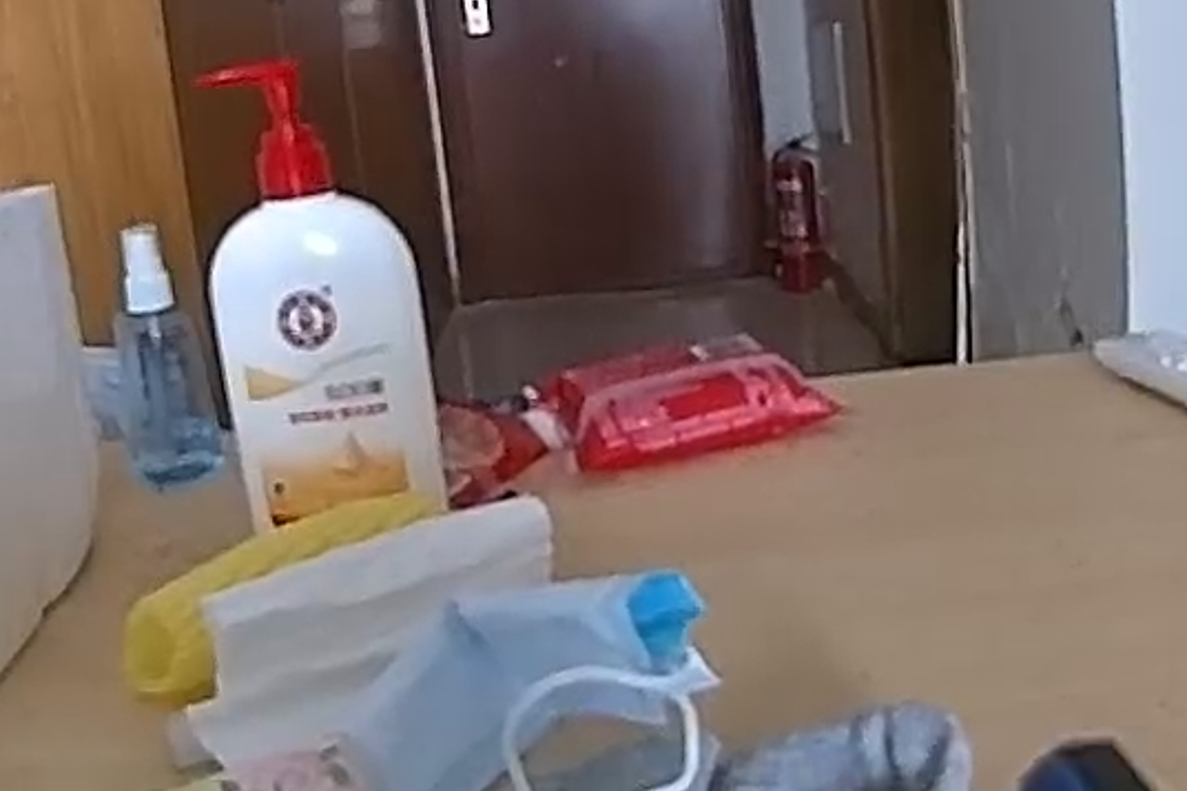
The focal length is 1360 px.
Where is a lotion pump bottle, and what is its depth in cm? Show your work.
Position in the image: (322, 379)
Edge pixels: (211, 302), (416, 269)
Apparent size = √((416 − 211)² + (302 − 269)²) = 208 px
Real size ≈ 8.0 cm
Distance from the camera = focal length × real size / apparent size = 1360 × 8.0 / 208 = 52.3 cm
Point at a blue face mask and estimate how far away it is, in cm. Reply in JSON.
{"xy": [554, 679], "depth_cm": 36.3}
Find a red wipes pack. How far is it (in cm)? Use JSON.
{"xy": [687, 402], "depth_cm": 59.7}
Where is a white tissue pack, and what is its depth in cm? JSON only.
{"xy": [377, 601], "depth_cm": 40.2}
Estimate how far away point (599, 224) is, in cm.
429.6
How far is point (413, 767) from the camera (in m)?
0.36
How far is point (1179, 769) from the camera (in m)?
0.31
